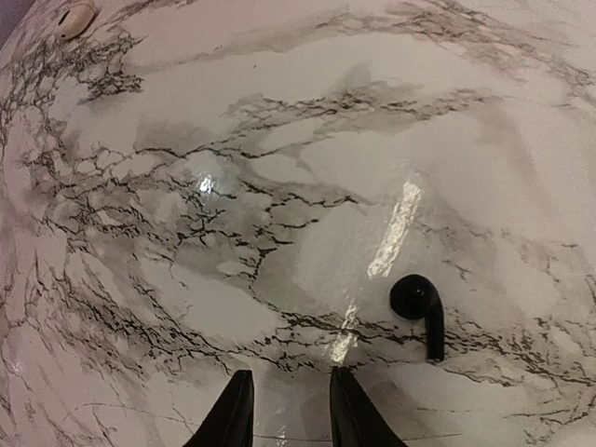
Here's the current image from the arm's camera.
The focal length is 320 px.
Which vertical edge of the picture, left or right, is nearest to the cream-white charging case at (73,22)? left
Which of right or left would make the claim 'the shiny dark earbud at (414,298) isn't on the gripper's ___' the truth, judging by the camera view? left
